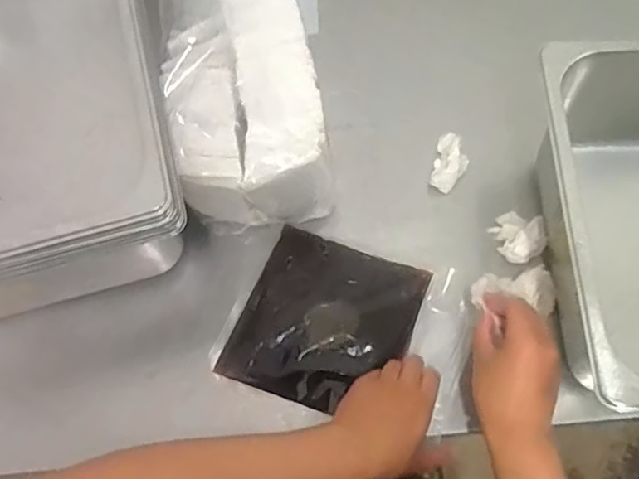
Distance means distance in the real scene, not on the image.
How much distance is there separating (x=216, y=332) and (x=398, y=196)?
0.25m

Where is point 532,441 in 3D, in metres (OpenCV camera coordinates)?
(0.154, 0.146, 0.427)

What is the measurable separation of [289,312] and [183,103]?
222 millimetres

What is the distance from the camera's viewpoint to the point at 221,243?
2.068ft

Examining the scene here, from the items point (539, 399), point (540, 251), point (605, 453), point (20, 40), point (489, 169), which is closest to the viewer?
point (539, 399)

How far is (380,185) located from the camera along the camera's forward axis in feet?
2.18

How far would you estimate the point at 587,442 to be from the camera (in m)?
1.36

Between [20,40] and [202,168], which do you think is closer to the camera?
[202,168]

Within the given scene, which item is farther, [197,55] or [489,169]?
[489,169]

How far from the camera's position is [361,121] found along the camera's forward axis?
0.70 m

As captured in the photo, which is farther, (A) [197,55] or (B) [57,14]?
(B) [57,14]

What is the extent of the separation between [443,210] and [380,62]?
22.6 centimetres

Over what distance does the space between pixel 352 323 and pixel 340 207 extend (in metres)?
0.14

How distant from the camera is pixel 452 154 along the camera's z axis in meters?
0.65

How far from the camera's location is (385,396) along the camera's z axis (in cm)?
50.1

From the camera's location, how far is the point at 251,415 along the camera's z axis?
0.59m

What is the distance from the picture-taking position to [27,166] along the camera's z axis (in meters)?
0.67

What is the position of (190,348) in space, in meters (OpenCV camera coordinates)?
(-0.129, 0.109, 0.591)

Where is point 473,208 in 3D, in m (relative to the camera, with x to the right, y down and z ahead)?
(0.168, -0.034, 0.641)

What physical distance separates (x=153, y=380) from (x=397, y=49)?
0.50 meters

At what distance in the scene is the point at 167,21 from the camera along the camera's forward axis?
1.925 feet

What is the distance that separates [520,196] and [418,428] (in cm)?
28.4

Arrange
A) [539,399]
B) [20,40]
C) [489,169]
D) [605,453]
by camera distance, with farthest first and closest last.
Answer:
1. [605,453]
2. [20,40]
3. [489,169]
4. [539,399]
